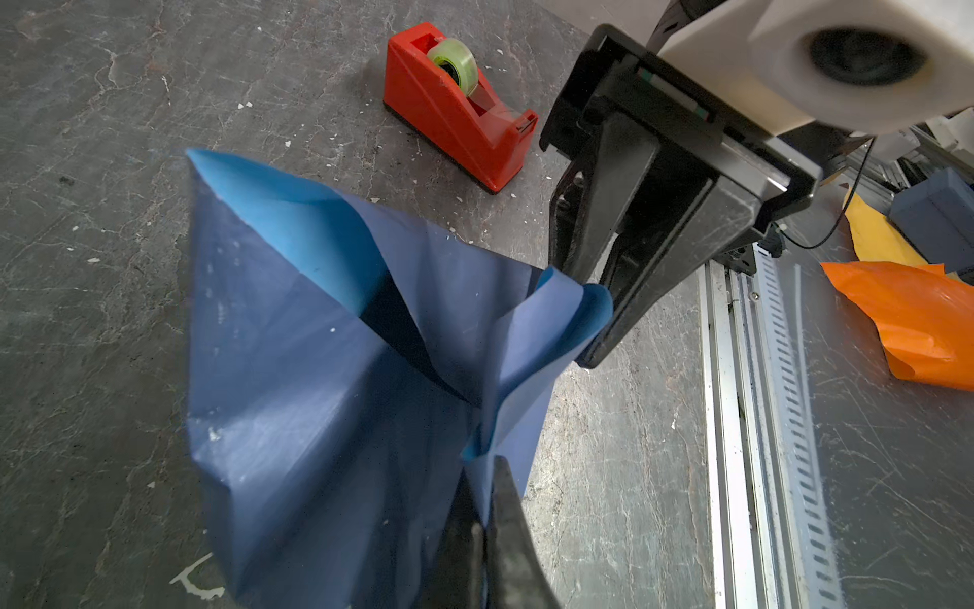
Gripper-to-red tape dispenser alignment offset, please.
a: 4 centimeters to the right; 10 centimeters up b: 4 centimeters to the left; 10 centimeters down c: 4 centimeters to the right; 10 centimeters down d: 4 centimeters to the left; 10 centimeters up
d
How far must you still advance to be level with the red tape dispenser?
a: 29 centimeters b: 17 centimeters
a
